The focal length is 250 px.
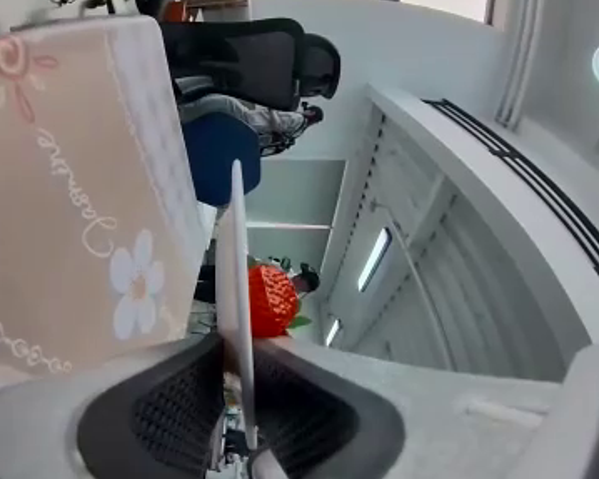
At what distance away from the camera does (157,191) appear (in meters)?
0.397

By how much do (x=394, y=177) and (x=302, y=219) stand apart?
7.072 feet

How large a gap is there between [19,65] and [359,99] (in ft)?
13.146

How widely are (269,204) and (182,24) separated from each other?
414.7 cm

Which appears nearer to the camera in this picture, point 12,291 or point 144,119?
point 12,291

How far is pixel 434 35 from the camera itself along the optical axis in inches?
110.57

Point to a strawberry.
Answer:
[274,299]

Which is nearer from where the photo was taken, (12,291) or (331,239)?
(12,291)

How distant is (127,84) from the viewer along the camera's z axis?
262 millimetres

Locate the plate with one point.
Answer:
[232, 261]

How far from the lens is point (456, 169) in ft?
6.300

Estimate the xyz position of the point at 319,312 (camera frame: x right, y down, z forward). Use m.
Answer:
(0.456, 1.576, 5.476)

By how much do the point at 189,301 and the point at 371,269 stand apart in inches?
126.06

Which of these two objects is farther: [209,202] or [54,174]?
[209,202]

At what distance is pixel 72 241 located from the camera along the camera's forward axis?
0.627ft

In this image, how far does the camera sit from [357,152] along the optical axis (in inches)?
161.47

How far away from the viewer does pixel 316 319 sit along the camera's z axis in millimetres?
5356

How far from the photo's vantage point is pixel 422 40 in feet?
9.381

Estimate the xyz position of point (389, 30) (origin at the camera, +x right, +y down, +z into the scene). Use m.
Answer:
(1.352, -2.684, 2.746)
